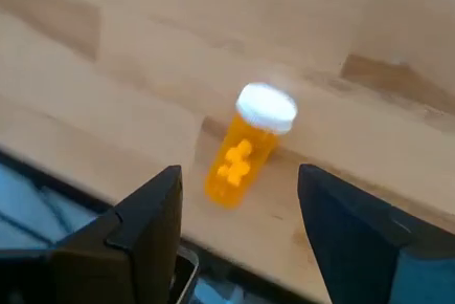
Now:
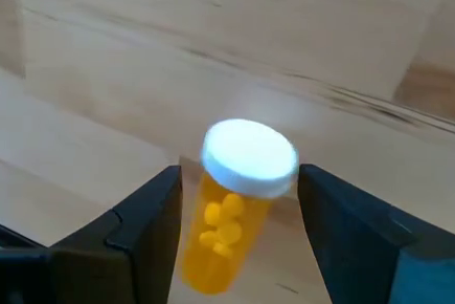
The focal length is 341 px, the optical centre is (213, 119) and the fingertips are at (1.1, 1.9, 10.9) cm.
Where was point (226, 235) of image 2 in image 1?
[237, 170]
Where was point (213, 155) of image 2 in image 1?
[243, 105]
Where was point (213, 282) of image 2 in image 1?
[225, 199]
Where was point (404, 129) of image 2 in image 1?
[347, 95]
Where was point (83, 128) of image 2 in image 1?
[137, 98]
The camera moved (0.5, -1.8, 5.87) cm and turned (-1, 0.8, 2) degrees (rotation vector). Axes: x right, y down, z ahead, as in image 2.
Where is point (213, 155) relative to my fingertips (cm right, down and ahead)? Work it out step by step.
In image 1: (243, 105)
Lens distortion: small
With the camera's turn undone = (243, 105) rotated by (1, -0.8, -2) degrees = (238, 98)
Disparity in y = 98 - 155 = -57 px
Pixels from centre = 98 - 119 = -21 px
Depth = (focal length × move down - pixels from centre × move ahead) / disparity = (341 × (-1.8) - (-21) × 5.87) / (-57) = (-613.8 - (-123.27)) / (-57) = -490.53 / (-57) = 8.6 cm
Right of the camera = (x - centre x) × depth / focal length = (213 - 213) × 8.6 / 341 = 0.0 cm
Down from the camera = (y - centre y) × depth / focal length = (155 - 119) × 8.6 / 341 = 0.9 cm
Offset = (right, down, depth) - fingertips = (0.0, 0.9, 8.6) - (1.1, 1.9, 10.9) = (-1.1, -1.0, -2.3) cm
Between the fingers? maybe
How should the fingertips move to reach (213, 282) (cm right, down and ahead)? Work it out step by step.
In image 1: (225, 199)
Lens distortion: small
With the camera's turn undone = (225, 199) rotated by (1, -0.8, -2) degrees = (223, 192)
Disparity in y = 192 - 282 = -90 px
Pixels from centre = 192 - 119 = 73 px
Depth = (focal length × move down - pixels from centre × move ahead) / disparity = (341 × (-1.8) - 73 × 5.87) / (-90) = (-613.8 - 428.51) / (-90) = -1042.31 / (-90) = 11.6 cm
Right of the camera = (x - centre x) × depth / focal length = (213 - 213) × 11.6 / 341 = 0.0 cm
Down from the camera = (y - centre y) × depth / focal length = (282 - 119) × 11.6 / 341 = 5.5 cm
Offset = (right, down, depth) - fingertips = (0.0, 5.5, 11.6) - (1.1, 1.9, 10.9) = (-1.1, 3.6, 0.7) cm
Between the fingers? no
